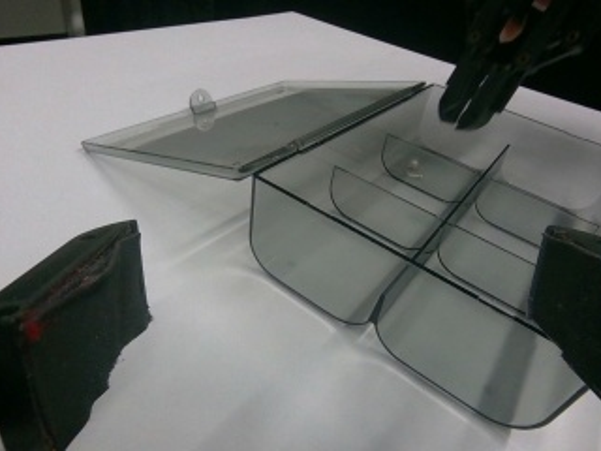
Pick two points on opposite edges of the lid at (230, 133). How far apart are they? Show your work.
Real size ≈ 15.2 cm
Edge pixels: (87, 149), (364, 119)
Size in the image = √((364 − 87)² + (149 − 119)²) = 279 px
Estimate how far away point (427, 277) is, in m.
0.121
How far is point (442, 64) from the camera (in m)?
0.494
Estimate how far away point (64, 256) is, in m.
0.071
